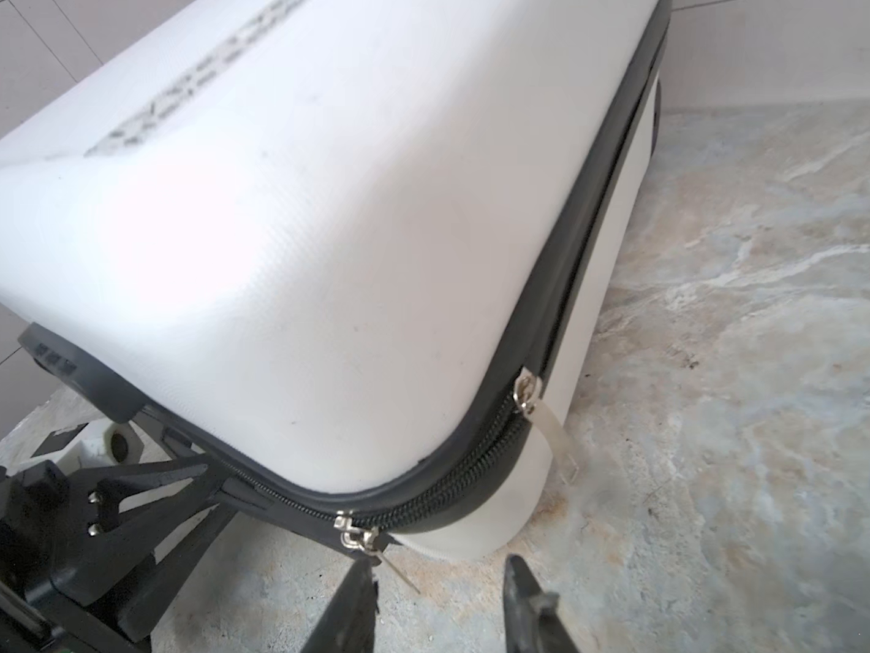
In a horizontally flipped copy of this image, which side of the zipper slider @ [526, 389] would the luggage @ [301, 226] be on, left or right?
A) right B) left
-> A
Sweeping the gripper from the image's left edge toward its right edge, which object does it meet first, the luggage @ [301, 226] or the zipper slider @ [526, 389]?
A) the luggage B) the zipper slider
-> A
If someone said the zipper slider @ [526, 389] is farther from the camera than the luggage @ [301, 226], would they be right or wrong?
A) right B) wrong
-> A
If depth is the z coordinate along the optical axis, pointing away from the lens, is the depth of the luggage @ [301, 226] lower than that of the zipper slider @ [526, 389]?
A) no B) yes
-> B
